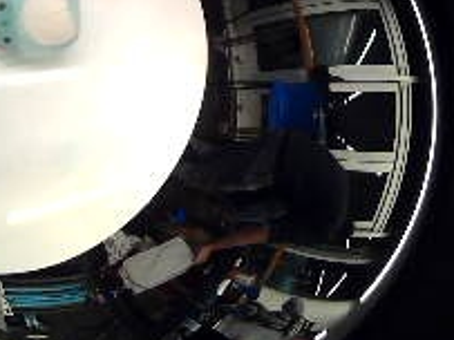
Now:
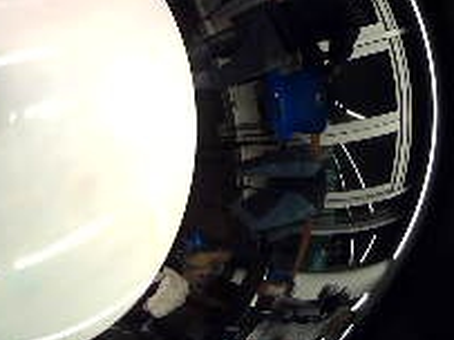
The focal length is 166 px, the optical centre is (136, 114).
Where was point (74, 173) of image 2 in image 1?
[125, 84]
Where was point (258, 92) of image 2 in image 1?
[264, 102]
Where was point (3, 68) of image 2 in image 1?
[96, 9]
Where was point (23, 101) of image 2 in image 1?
[105, 32]
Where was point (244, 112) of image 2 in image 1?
[248, 118]
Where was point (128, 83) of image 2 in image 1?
[165, 44]
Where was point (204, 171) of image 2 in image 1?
[199, 160]
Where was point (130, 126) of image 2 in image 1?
[162, 70]
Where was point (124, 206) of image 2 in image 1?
[148, 120]
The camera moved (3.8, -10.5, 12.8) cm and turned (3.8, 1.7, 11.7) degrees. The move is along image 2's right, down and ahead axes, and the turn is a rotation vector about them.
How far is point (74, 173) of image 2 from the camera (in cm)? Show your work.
In image 1: (125, 84)
Lens distortion: small
With the camera's turn undone = (125, 84) rotated by (-3.8, -1.7, -11.7) degrees = (115, 98)
Disparity in y = 98 − 173 = -75 px
Pixels from centre = 98 − 114 = -16 px
Depth = (focal length × move down − pixels from centre × move ahead) / disparity = (166 × (-10.5) − (-16) × 12.8) / (-75) = (-1743 − (-204.8)) / (-75) = -1538.2 / (-75) = 20.5 cm
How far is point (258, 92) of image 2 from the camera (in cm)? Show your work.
In image 1: (264, 102)
Lens distortion: too large to triangulate
Depth by eye ≈ 227.4 cm
